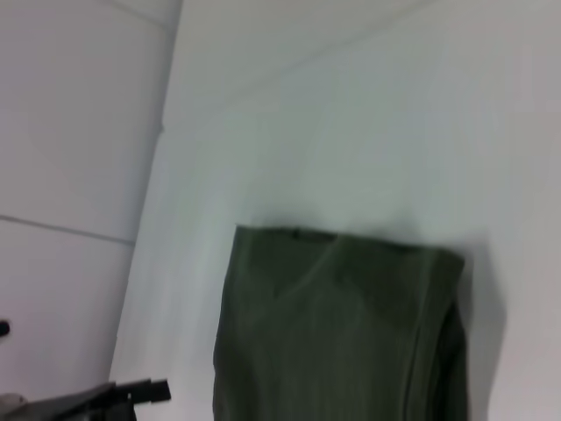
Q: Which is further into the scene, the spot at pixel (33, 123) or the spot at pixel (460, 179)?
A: the spot at pixel (33, 123)
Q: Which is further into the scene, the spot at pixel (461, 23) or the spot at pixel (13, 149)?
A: the spot at pixel (13, 149)
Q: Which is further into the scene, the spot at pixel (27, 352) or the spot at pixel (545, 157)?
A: the spot at pixel (27, 352)
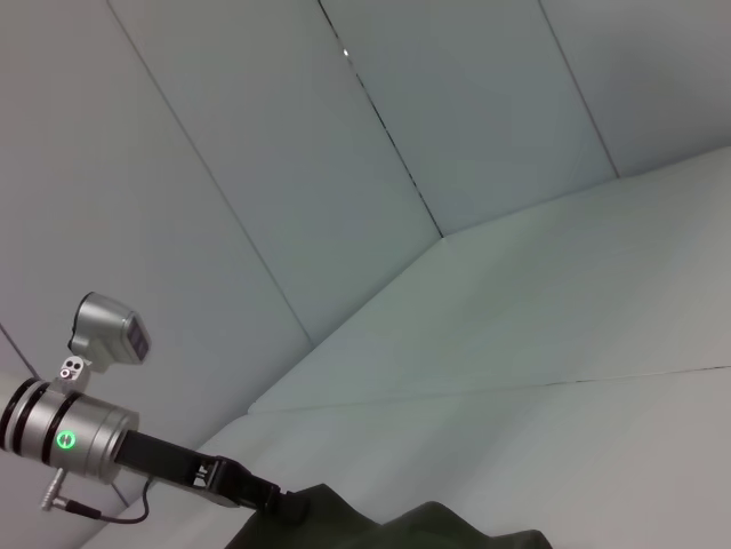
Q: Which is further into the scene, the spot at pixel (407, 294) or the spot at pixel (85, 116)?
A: the spot at pixel (407, 294)
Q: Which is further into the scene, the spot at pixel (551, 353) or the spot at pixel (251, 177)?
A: the spot at pixel (251, 177)
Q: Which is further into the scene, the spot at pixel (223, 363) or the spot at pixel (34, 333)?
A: the spot at pixel (223, 363)
